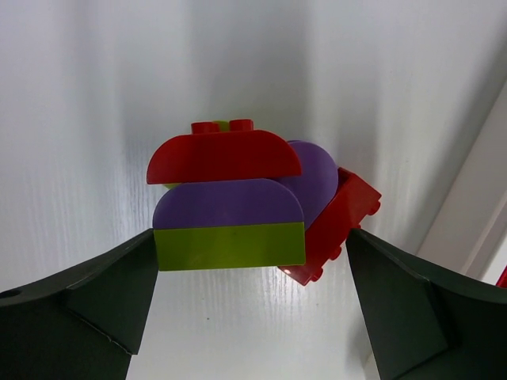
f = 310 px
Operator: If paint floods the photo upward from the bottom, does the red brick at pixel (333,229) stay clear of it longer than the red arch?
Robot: No.
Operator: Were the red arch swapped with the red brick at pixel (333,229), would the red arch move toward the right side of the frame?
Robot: Yes.
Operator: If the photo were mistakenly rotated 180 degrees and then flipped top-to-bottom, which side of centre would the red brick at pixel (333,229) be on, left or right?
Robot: Left.
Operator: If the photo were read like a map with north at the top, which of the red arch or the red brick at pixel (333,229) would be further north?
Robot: The red arch.
